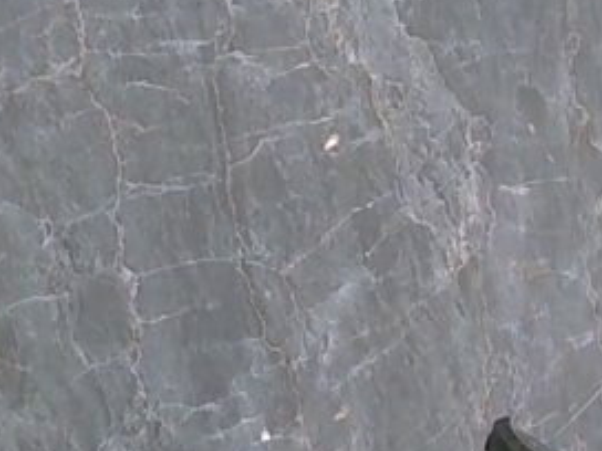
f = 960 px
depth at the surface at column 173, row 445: 22.9 cm
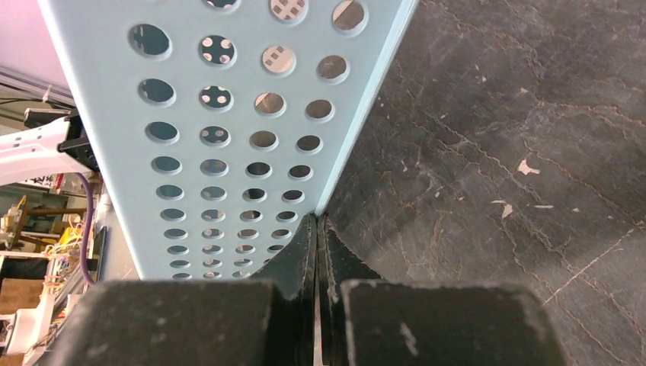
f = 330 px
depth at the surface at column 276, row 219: 15.0 cm
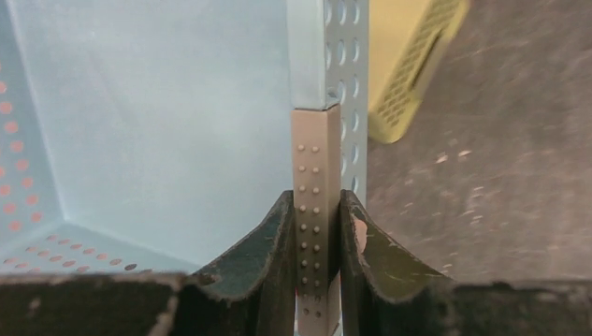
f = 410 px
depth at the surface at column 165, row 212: 26.6 cm
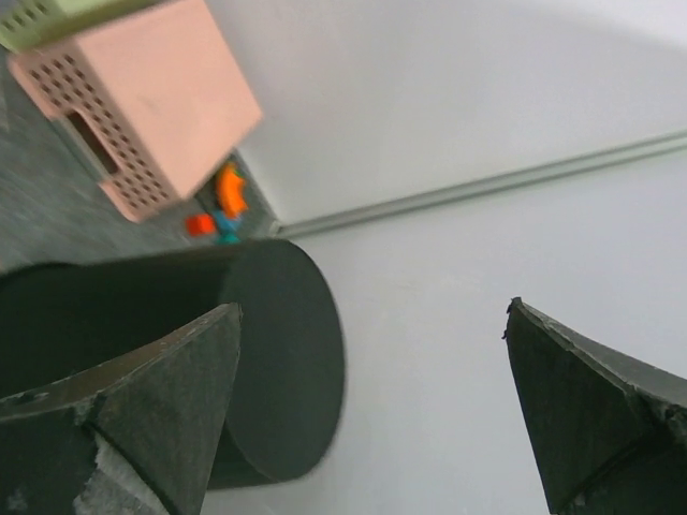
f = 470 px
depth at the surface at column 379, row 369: 56.7 cm
